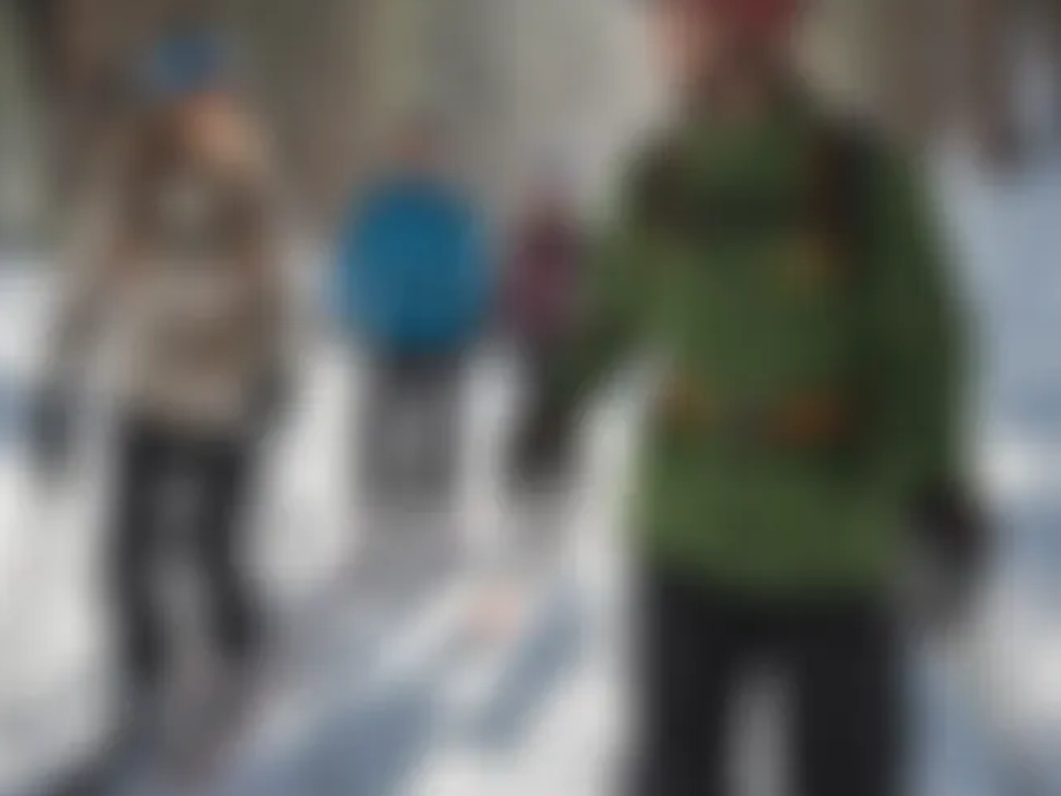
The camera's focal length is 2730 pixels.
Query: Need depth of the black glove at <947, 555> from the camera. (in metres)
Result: 4.44 m
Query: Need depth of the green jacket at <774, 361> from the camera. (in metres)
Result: 4.50 m
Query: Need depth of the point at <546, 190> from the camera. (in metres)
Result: 5.15 m
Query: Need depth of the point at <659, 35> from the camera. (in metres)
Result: 4.74 m
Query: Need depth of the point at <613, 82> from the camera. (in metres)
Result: 5.00 m
